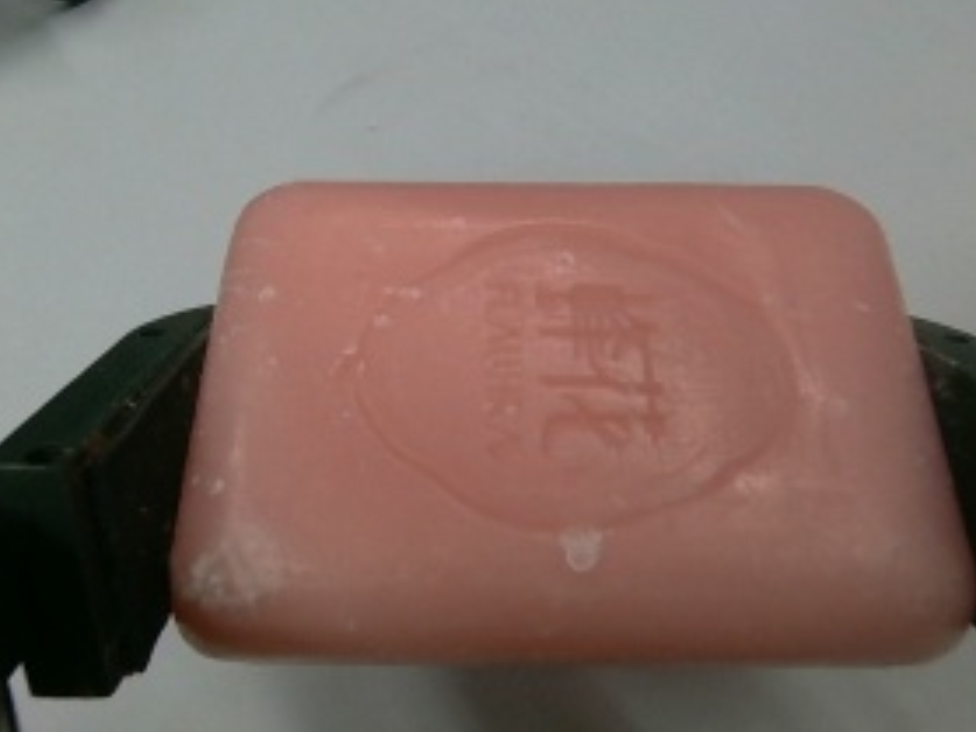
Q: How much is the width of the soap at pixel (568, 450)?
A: I'd say 4.9 cm.
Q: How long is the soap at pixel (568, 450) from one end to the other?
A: around 7.3 cm
